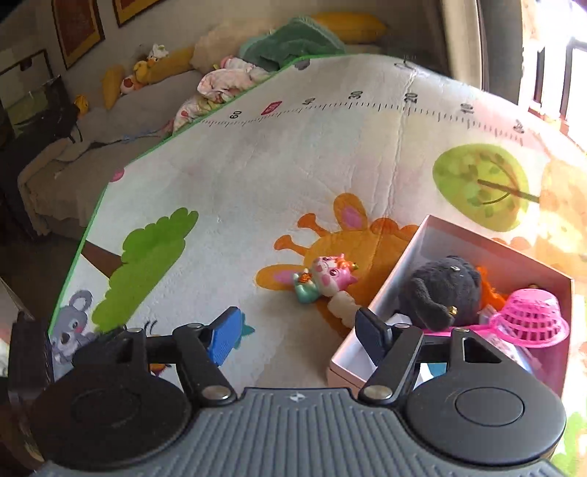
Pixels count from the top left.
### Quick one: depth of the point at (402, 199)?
36.3 centimeters.

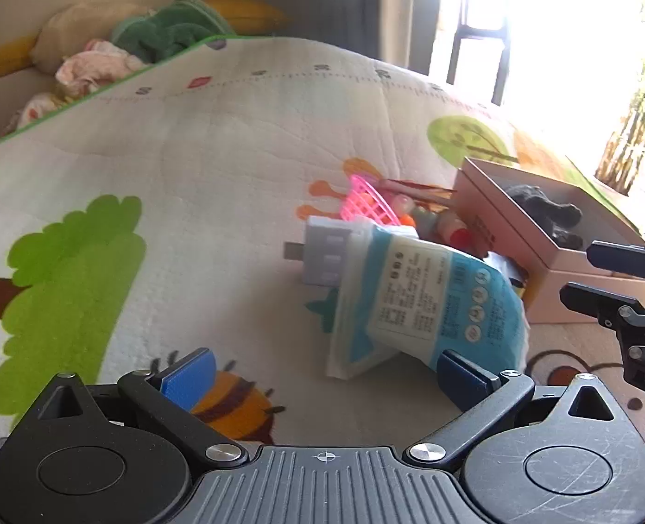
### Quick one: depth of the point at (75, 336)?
17.9 centimeters.

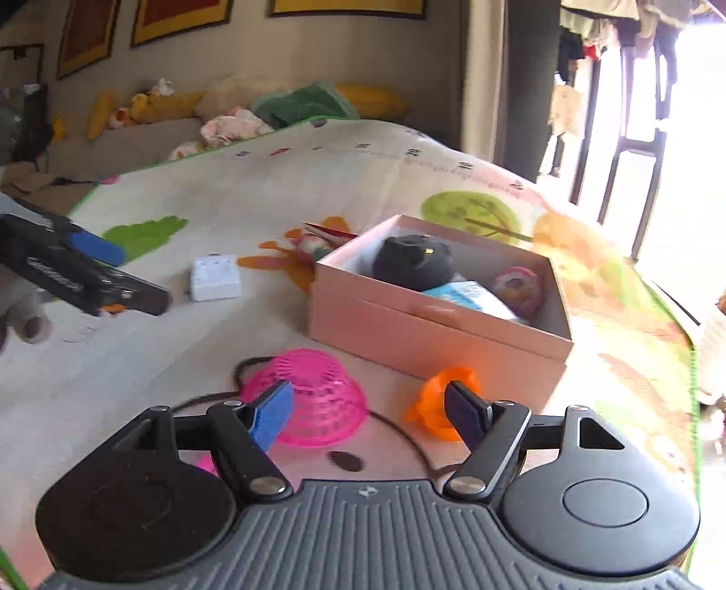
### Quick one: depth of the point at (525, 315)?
33.8 centimeters.

